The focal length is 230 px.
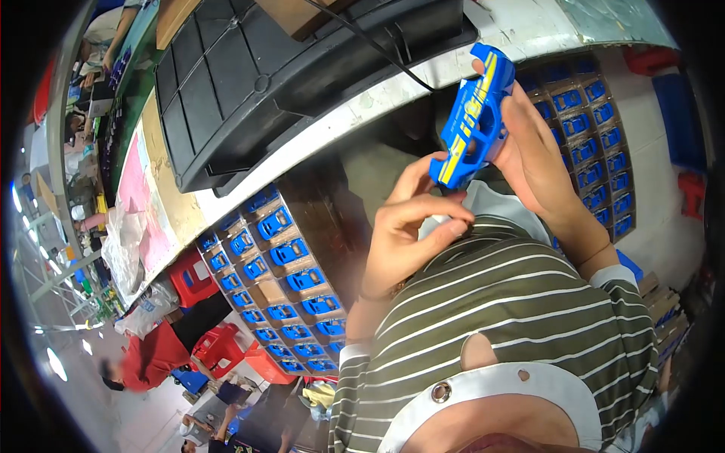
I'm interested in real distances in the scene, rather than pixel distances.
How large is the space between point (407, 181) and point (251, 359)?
150.7 cm

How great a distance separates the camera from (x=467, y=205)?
381 mm

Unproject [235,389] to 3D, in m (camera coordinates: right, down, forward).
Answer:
(-1.768, 2.254, 2.079)

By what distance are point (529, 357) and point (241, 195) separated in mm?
417

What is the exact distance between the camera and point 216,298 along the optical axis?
1298 mm

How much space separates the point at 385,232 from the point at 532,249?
149 mm

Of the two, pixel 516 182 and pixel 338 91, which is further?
pixel 338 91

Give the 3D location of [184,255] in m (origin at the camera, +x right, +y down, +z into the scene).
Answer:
(-1.475, 0.285, 1.418)

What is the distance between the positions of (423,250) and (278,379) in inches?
63.15

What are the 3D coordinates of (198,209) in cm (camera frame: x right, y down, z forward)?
(-34.8, -2.1, 38.0)

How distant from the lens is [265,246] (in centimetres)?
56.6

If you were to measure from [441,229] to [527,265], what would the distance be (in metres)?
0.10

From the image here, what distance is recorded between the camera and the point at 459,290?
0.21 m

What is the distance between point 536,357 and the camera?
11.6 centimetres

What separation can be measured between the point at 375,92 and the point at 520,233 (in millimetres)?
296

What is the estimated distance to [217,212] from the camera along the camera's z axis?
0.37 meters

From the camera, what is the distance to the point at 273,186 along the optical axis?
484 mm

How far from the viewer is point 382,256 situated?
215mm

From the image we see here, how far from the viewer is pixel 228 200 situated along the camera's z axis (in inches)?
13.70
